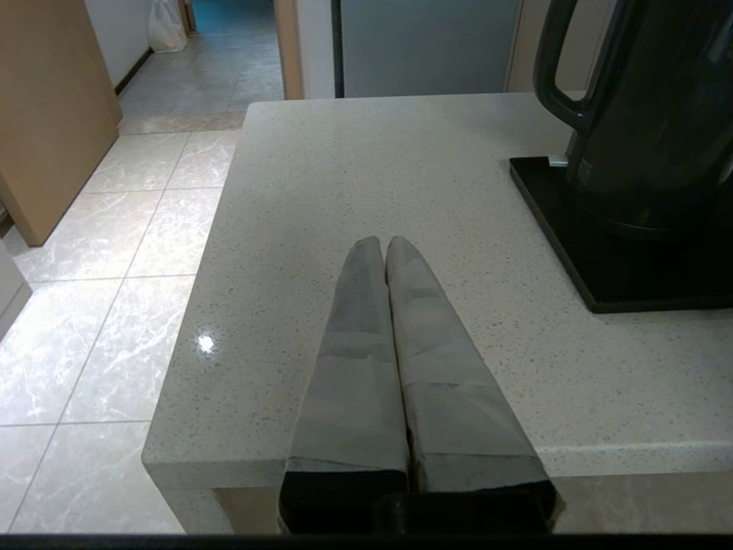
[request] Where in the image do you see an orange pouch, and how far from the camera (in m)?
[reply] This photo doesn't show any orange pouch.
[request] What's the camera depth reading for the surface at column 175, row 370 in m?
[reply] The distance between the camera and the surface at column 175, row 370 comes out to 0.39 m.
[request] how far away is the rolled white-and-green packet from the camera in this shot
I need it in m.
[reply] I can't see the rolled white-and-green packet here.
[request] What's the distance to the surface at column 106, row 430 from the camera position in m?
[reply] In camera coordinates, the surface at column 106, row 430 has a depth of 1.37 m.
